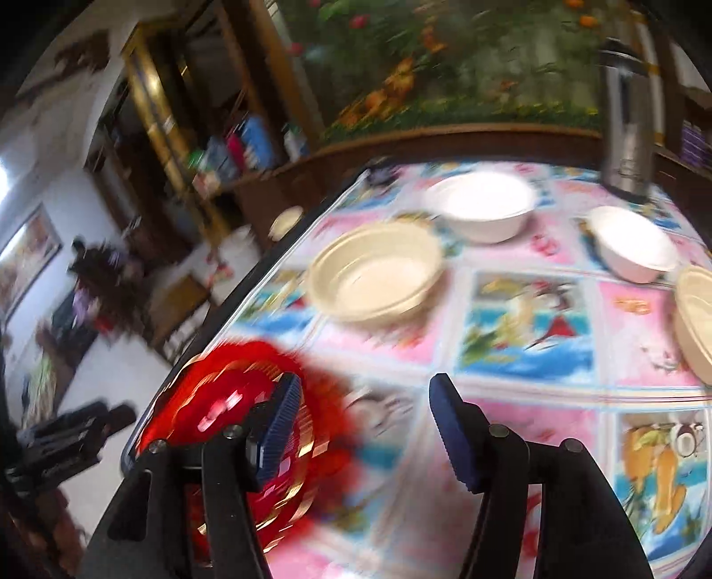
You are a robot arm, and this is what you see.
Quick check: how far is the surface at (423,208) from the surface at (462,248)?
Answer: Roughly 13.8 cm
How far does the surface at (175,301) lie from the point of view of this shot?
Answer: Roughly 111.2 cm
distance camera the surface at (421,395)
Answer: Roughly 20.5 cm
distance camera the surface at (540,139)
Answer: Roughly 84.6 cm
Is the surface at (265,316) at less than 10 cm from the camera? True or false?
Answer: False
